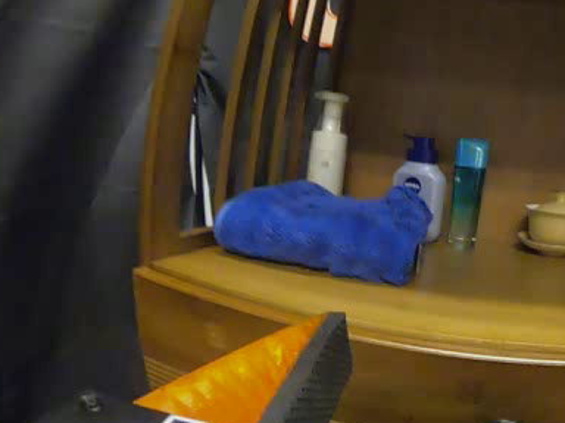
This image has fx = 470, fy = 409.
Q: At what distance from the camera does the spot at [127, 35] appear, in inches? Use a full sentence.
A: The distance between the lens and the spot at [127, 35] is 37.3 inches.
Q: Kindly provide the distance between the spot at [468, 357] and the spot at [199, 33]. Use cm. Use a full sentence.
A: From the spot at [468, 357] to the spot at [199, 33] it is 32.5 centimetres.
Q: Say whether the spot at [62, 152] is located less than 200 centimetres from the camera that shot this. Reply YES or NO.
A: YES
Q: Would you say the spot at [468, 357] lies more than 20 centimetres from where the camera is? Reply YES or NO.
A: YES
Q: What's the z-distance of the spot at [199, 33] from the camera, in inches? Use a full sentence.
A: From where the picture was taken, the spot at [199, 33] is about 13.8 inches away.
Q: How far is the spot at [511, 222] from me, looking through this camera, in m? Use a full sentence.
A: The spot at [511, 222] sits 0.563 metres from the camera.
